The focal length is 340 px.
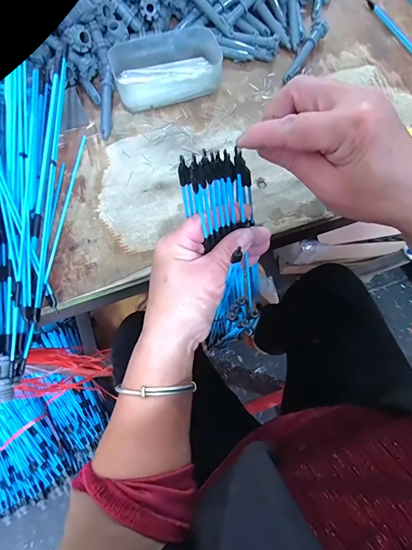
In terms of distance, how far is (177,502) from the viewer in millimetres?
242

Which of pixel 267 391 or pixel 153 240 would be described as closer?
pixel 153 240

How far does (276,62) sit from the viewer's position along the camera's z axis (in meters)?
0.420

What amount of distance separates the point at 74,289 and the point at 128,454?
154mm

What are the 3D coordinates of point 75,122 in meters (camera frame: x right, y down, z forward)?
(-0.144, -0.169, 0.379)

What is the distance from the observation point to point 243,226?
0.273 meters

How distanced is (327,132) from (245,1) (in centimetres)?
35.1

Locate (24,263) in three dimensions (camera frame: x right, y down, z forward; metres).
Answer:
(-0.153, -0.010, 0.288)

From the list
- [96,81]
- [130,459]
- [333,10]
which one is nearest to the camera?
[130,459]

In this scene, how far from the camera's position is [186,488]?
0.833 ft

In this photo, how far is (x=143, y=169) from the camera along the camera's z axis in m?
0.367

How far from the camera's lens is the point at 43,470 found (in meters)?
0.791

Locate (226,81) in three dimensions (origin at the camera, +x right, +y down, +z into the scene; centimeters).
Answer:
(2.4, -22.9, 40.4)

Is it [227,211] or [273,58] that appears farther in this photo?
[273,58]

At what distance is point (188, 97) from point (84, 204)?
17.4 cm

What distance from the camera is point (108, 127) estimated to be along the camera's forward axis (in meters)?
0.371

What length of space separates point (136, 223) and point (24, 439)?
723 millimetres

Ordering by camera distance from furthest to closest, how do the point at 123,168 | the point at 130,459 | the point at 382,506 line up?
the point at 123,168 → the point at 130,459 → the point at 382,506

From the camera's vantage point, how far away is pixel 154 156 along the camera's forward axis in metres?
0.372

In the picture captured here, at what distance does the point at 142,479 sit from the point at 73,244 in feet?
0.710

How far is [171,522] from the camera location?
23.5 cm

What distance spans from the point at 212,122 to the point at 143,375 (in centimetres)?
28.8

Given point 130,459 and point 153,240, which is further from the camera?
point 153,240
